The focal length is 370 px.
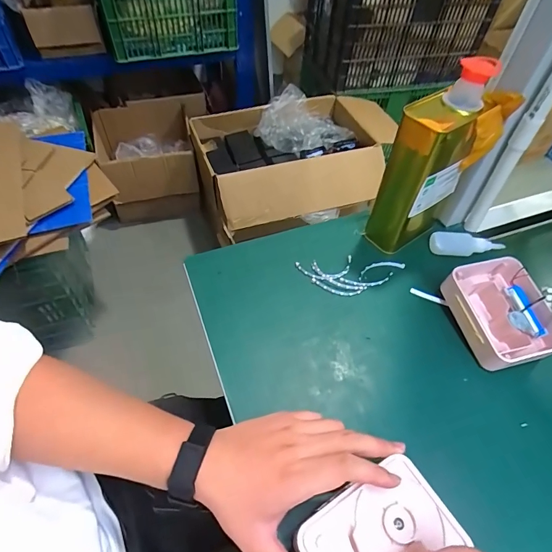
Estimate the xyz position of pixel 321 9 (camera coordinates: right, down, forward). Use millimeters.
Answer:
(173, -1015, 1409)

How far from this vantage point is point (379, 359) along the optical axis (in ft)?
1.496

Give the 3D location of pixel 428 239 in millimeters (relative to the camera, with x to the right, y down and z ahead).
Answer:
(234, -56, 565)

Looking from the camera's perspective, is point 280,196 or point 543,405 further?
point 280,196

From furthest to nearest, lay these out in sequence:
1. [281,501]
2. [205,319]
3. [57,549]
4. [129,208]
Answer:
[129,208] > [205,319] > [57,549] > [281,501]

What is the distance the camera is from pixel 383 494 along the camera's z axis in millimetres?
327

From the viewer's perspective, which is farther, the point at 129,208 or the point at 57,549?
the point at 129,208

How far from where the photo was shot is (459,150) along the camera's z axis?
1.557 feet

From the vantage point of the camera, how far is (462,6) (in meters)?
1.327

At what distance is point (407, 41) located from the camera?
140.2 centimetres

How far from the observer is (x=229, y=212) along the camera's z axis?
52.96 inches

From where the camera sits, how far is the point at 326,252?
1.773ft

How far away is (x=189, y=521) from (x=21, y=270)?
2.428 feet

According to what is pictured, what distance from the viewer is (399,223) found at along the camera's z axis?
51.3 cm

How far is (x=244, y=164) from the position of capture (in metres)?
1.391

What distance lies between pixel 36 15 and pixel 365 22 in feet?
3.553

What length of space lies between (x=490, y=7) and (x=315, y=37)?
655mm

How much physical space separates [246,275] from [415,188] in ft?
0.828

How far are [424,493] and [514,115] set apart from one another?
0.426m

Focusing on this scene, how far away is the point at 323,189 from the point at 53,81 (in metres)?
1.043

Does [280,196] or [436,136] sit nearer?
[436,136]

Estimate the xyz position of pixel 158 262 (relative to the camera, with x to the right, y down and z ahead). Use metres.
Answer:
(-0.598, -0.071, 1.891)

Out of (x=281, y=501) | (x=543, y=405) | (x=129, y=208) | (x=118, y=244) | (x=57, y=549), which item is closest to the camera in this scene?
(x=281, y=501)
